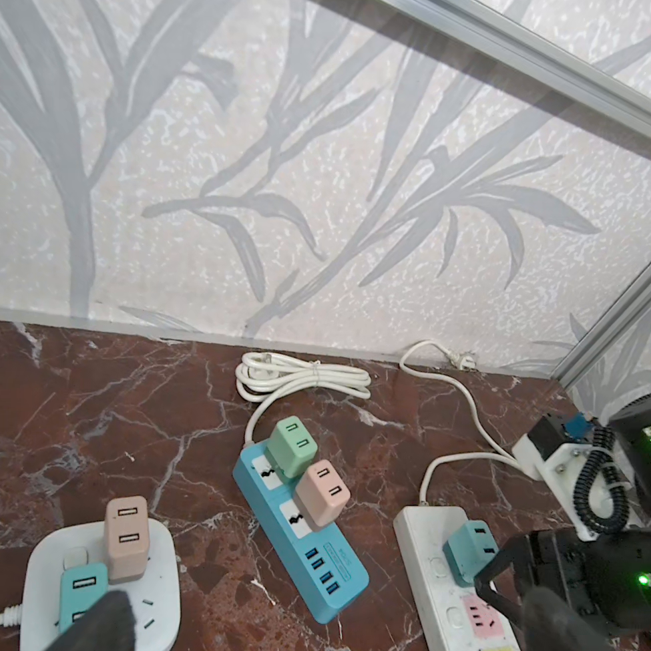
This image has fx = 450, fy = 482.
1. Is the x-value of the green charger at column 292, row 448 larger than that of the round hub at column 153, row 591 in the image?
yes
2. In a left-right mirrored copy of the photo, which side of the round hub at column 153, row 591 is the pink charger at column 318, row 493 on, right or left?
left
